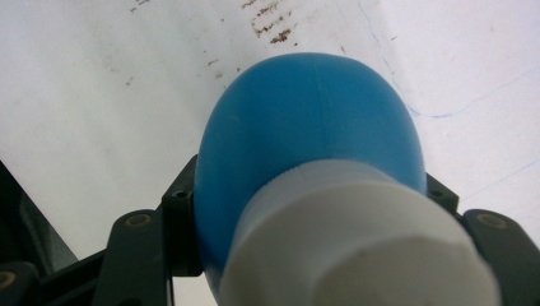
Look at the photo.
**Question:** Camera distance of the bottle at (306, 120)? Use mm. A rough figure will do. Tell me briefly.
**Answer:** It's about 87 mm away.

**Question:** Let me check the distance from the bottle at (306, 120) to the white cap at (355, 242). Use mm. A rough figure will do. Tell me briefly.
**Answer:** Approximately 43 mm.

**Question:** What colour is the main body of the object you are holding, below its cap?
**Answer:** Blue.

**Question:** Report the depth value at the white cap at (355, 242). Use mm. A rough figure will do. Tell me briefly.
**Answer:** 54 mm, roughly.

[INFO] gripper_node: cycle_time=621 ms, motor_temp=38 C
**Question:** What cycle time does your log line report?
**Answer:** 621 ms

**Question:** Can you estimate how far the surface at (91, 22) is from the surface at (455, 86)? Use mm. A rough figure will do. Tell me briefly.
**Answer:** Roughly 277 mm.

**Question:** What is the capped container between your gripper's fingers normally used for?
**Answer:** It looks like a bottle, which is normally used to hold and dispense a liquid or something similar.

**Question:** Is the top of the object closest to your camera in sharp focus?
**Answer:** No, the top of the object nearest the camera looks soft and blurry.

